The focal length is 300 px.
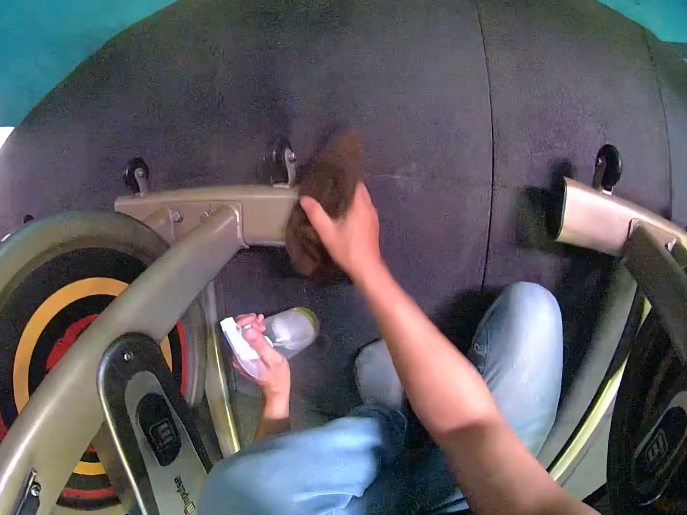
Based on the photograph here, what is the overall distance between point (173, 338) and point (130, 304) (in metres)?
0.18

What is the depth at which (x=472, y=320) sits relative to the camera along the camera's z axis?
0.50 metres

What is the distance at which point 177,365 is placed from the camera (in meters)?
0.41

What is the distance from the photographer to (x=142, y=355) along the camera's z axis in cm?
24.8

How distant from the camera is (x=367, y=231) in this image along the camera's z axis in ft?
1.21

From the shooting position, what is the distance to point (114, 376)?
19.9 centimetres

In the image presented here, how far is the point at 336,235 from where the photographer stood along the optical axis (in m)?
0.37

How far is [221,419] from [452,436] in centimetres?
46.6

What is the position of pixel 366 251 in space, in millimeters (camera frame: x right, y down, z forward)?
(28, -8, 363)

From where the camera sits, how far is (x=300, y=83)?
16.21 inches

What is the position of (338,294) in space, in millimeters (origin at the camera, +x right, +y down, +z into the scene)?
(-8, 66, 534)

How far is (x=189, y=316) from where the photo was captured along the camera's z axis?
1.453 feet

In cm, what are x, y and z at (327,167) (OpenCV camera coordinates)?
(-2.0, -12.3, 39.0)

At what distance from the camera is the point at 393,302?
0.34 m
